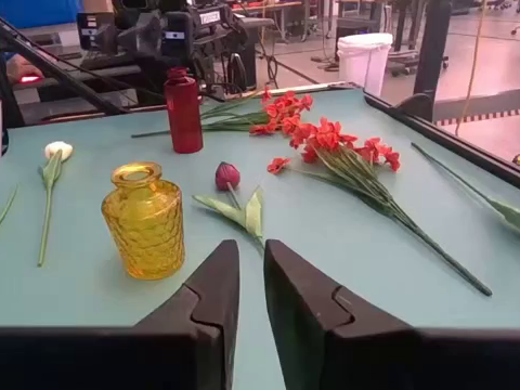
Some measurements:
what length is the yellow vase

~11.0 centimetres

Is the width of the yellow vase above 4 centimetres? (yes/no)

yes

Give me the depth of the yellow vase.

~30.0 centimetres

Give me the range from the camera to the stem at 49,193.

~49.7 centimetres

